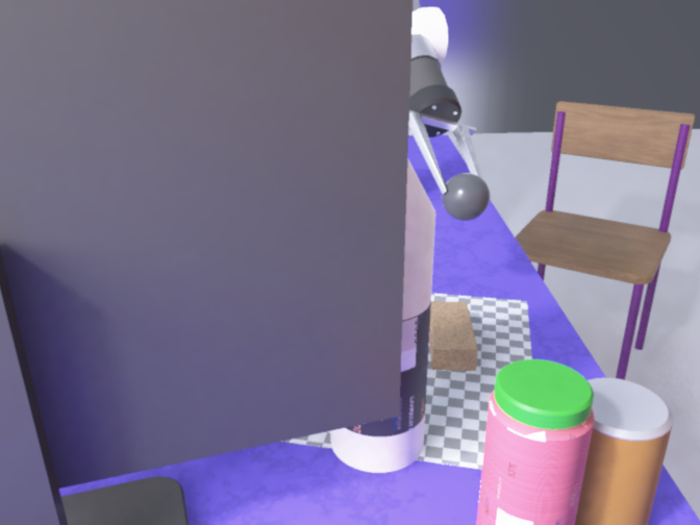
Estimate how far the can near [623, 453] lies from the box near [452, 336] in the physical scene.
11.2 in

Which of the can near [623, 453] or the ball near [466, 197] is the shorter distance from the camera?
the can

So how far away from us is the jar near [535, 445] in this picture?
17.7 in

